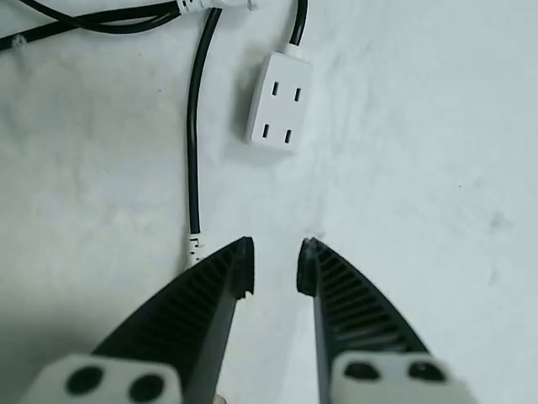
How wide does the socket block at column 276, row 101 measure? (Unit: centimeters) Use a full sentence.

The width of the socket block at column 276, row 101 is 2.8cm.

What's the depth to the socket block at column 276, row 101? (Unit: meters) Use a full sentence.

Seen from the camera, the socket block at column 276, row 101 lies at a depth of 0.192m.

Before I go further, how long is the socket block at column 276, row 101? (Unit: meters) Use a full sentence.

The span of the socket block at column 276, row 101 along its longest direction is 0.046m.

